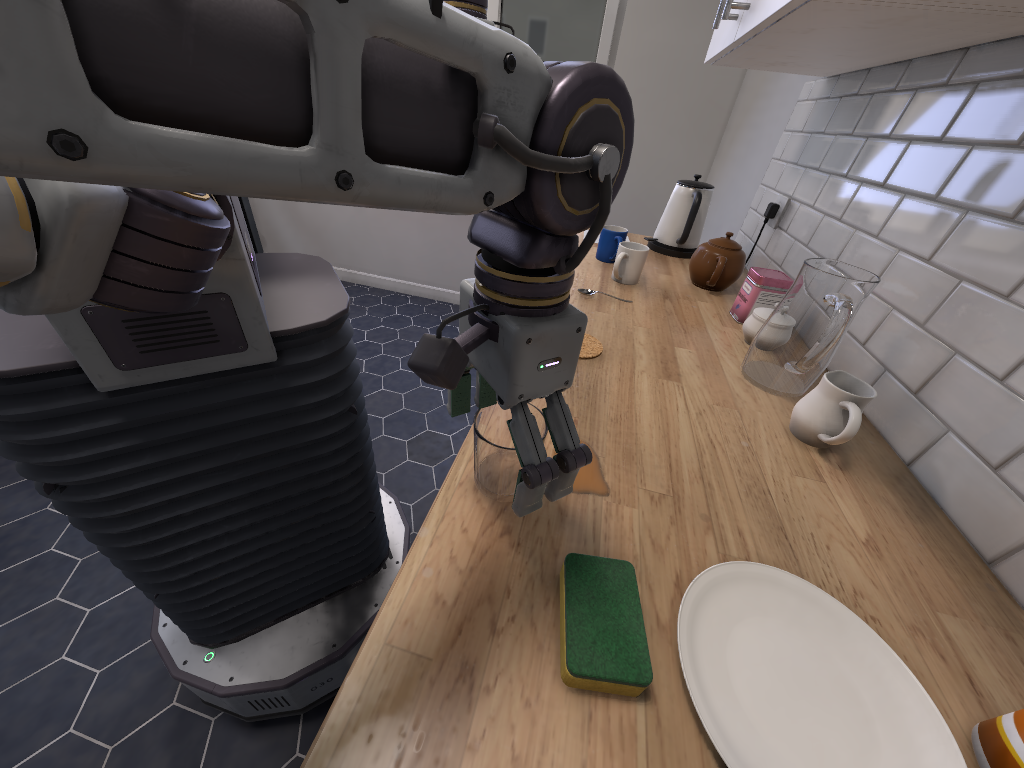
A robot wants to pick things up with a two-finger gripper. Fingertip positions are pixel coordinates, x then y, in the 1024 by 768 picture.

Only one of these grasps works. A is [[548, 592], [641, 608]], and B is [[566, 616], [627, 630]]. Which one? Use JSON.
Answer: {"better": "A", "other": "too_narrow"}

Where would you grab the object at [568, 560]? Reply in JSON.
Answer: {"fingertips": [[546, 623], [650, 653]]}

